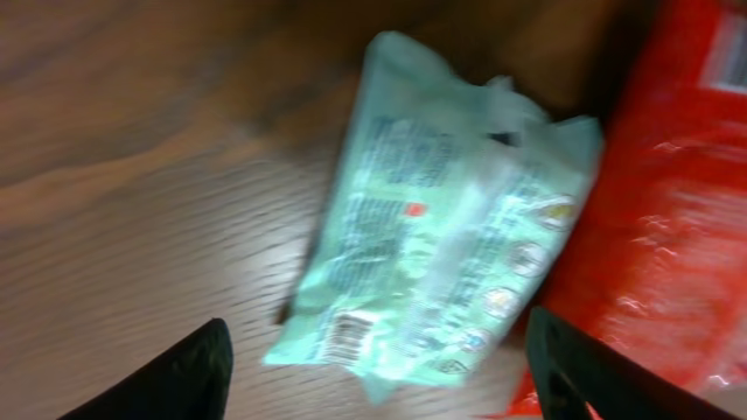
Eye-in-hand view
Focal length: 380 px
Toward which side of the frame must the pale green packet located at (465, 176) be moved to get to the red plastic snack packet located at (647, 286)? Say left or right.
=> right
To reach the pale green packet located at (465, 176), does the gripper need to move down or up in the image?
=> up
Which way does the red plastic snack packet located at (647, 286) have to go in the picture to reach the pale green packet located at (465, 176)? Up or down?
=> up
